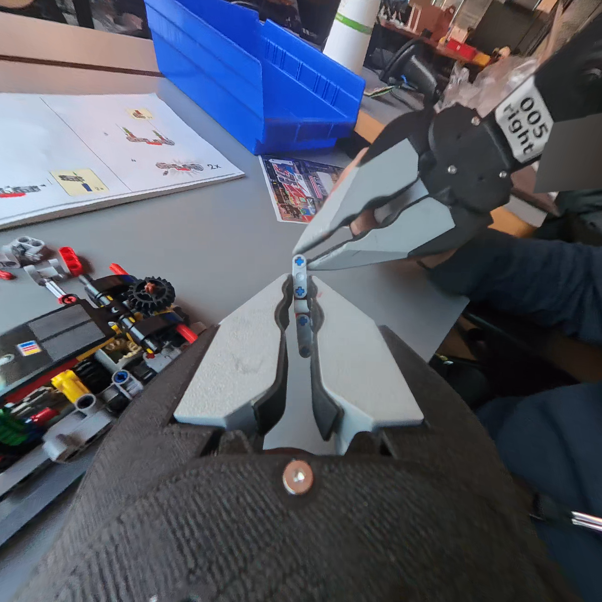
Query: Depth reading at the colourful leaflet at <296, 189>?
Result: 0.337 m
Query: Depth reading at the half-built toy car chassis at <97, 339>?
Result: 0.107 m
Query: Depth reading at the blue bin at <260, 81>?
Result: 0.284 m
